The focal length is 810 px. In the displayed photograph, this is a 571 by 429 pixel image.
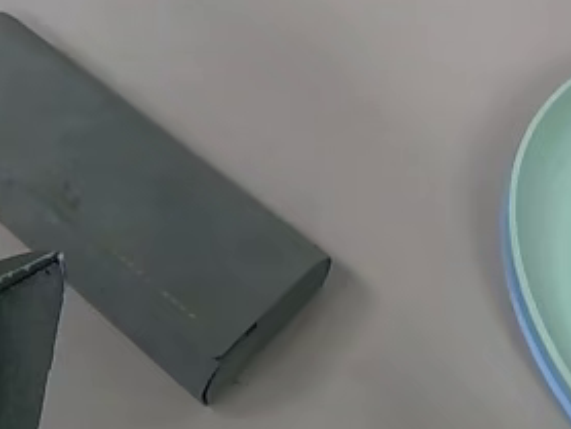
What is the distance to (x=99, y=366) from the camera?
0.087 metres

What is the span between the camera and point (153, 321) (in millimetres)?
78

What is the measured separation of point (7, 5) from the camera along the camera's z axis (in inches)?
4.45

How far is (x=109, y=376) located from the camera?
0.284ft

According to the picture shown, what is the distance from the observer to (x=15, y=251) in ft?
0.302
